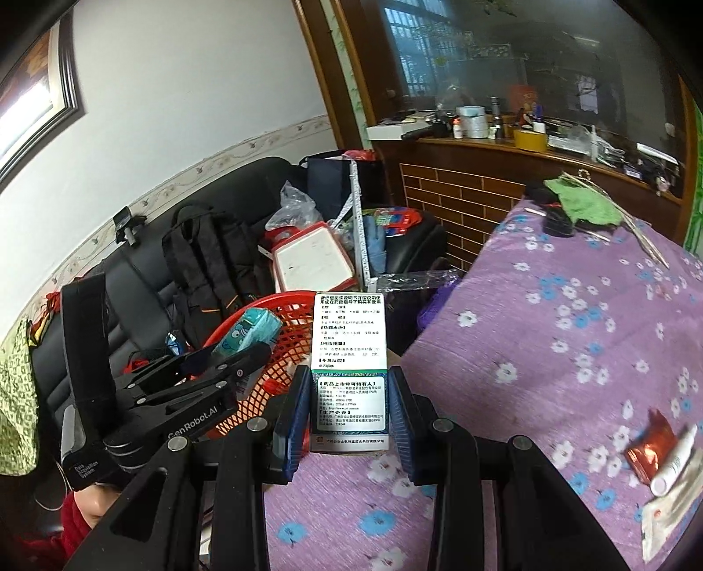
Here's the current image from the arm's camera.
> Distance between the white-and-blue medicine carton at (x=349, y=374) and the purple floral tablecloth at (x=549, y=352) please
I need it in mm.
244 millimetres.
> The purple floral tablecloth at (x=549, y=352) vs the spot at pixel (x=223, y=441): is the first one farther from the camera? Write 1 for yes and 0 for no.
1
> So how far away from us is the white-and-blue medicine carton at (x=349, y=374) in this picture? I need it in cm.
11.5 centimetres.
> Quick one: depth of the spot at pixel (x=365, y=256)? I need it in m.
0.843 metres.
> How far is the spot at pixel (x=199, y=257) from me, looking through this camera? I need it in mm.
715 millimetres.
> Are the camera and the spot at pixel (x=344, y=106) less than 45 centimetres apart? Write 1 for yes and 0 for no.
0
